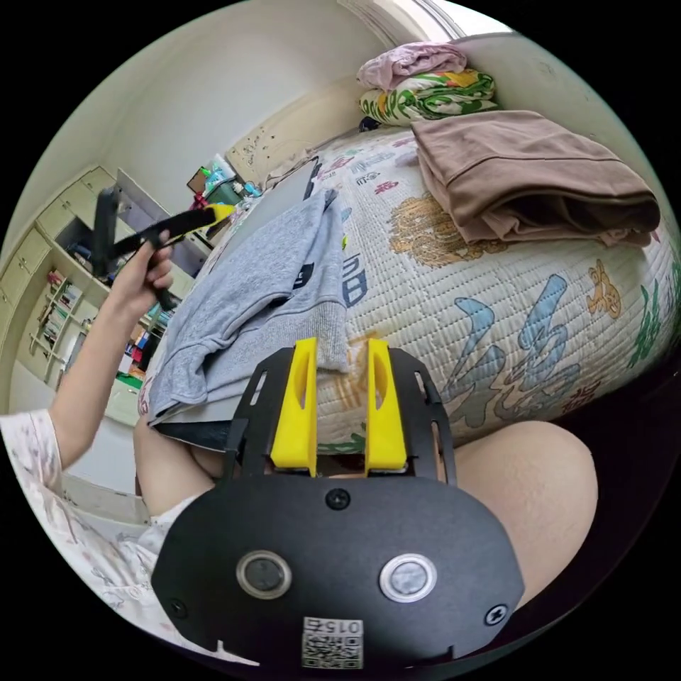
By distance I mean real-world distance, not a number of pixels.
(1) how far between the spot at (420, 335) and the spot at (420, 264)
Solution: 3.6 in
(2) Can you tell how far the spot at (438, 370) is from the camera?
Solution: 7.0 in
(3) please estimate depth for the spot at (421, 311)
Solution: 7.6 in
(4) how far away is the spot at (420, 264) from the camera in this shot
Solution: 8.4 in
(5) Estimate how far from the lens the spot at (420, 335) is.
Solution: 7.4 in
(6) Looking at this photo, what's the depth of the spot at (356, 276)?
Solution: 10.3 in
(7) How far does the spot at (425, 191) lie from the point of view of this shot?
Solution: 10.8 in
(8) How much is the distance from the spot at (438, 370) to the spot at (425, 191)?
Solution: 12.6 in
